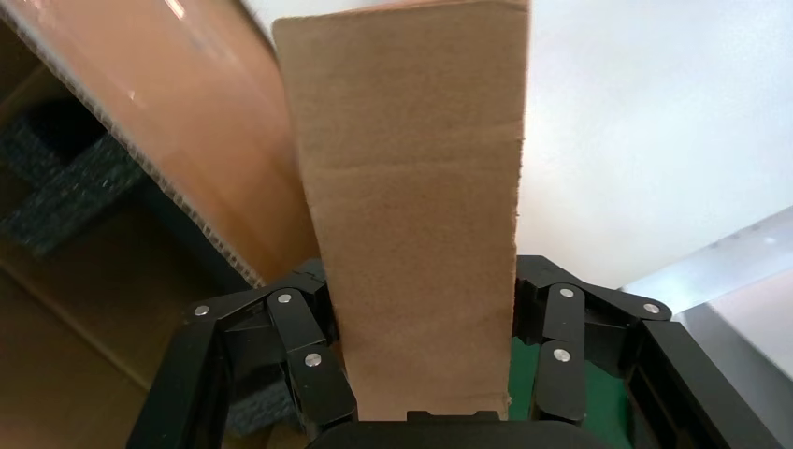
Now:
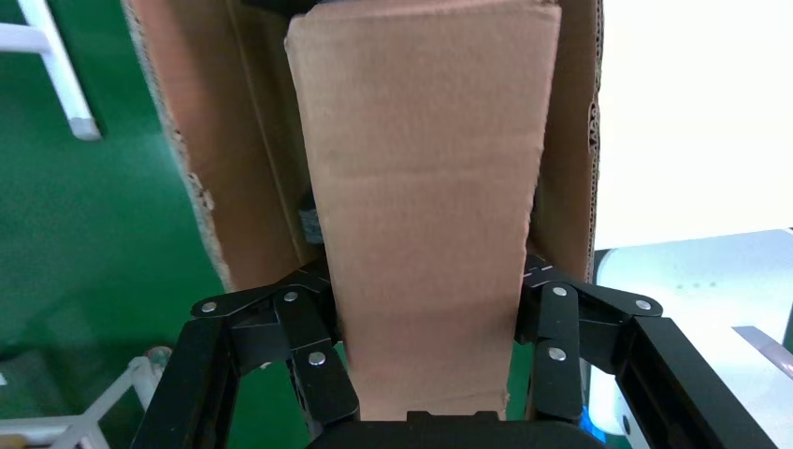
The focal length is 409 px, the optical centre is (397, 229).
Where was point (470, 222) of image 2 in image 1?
moved
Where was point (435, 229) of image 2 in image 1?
moved
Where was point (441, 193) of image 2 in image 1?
moved
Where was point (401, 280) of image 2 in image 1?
moved
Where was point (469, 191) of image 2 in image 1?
moved
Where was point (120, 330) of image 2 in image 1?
out of view
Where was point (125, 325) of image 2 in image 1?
out of view
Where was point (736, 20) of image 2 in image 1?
[568, 53]
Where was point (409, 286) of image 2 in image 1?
moved
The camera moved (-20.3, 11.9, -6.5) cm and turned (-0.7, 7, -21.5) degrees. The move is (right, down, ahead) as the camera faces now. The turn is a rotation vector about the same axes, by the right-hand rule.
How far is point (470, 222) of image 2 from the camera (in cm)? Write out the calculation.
Same point in image 1: it moved, so can't triangulate
Depth by eye ≈ 11.2 cm
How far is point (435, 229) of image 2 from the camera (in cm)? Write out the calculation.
Same point in image 1: it moved, so can't triangulate
Depth by eye ≈ 11.3 cm
